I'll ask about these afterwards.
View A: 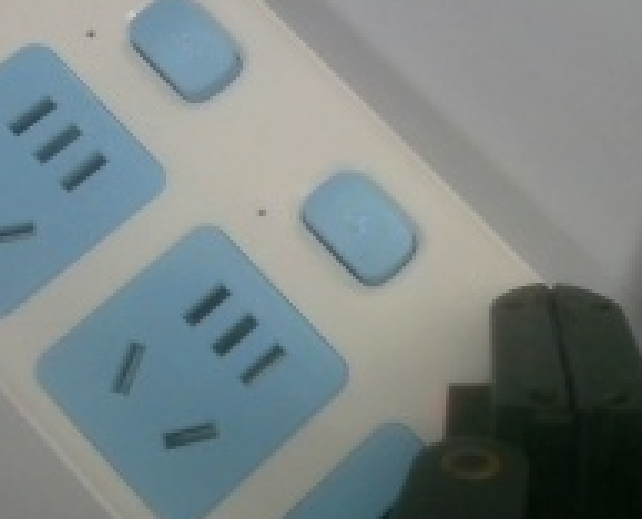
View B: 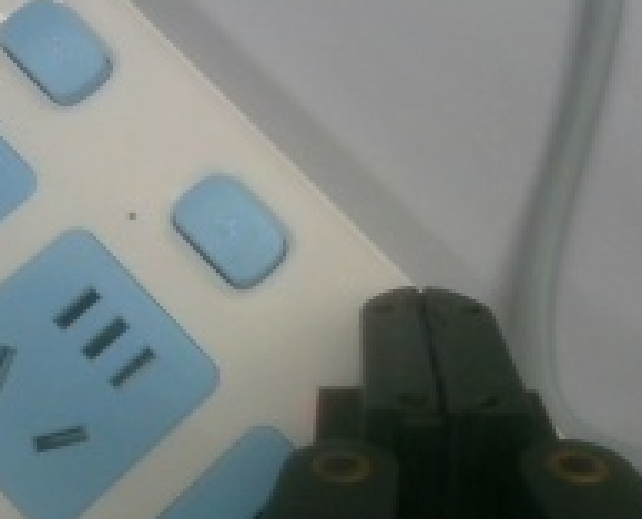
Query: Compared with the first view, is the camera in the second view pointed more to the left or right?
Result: Right
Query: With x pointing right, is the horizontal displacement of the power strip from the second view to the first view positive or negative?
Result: Positive
